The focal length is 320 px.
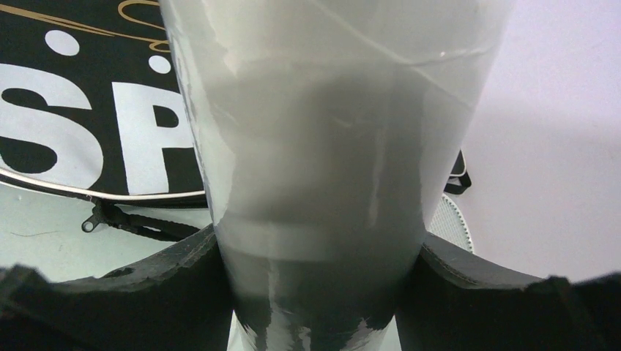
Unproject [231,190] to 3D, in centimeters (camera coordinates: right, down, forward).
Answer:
(-1.8, 0.3, 6.7)

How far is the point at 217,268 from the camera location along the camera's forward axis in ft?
0.333

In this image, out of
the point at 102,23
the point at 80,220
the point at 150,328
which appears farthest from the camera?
the point at 102,23

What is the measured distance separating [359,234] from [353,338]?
0.147 feet

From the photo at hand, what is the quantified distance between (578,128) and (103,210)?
62.1 centimetres

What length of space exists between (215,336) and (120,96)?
0.229 m

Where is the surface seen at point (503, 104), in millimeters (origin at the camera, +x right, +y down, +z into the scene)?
(338, -127, 557)

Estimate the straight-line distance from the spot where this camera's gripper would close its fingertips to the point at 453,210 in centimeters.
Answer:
49.1

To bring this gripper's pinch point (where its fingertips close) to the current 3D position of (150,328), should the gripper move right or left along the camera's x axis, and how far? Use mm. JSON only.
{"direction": "left", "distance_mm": 31}

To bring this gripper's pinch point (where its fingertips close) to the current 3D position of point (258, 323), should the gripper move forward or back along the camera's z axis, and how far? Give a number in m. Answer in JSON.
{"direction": "back", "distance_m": 0.054}

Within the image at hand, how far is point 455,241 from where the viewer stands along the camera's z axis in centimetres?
53.8

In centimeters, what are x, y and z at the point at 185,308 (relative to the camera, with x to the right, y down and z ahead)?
(-3.2, 3.3, 7.8)

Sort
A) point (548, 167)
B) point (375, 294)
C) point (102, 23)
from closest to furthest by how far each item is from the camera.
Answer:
1. point (375, 294)
2. point (102, 23)
3. point (548, 167)

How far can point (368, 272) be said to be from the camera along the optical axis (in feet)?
0.257

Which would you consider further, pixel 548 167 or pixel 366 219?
pixel 548 167

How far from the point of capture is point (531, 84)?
523 millimetres

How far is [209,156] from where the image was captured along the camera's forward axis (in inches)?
2.64

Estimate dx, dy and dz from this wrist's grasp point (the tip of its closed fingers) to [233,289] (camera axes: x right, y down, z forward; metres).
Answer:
(-0.024, 0.018, -0.050)

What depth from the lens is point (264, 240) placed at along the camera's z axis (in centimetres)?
7.1

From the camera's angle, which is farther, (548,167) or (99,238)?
(548,167)

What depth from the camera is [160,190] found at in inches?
9.44

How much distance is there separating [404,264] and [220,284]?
0.060 meters

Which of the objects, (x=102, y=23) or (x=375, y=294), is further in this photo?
(x=102, y=23)

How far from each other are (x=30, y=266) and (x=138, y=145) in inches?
4.05

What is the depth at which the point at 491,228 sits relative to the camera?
0.578 metres

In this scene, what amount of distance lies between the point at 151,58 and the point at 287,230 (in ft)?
0.944

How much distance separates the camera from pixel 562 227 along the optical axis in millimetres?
499
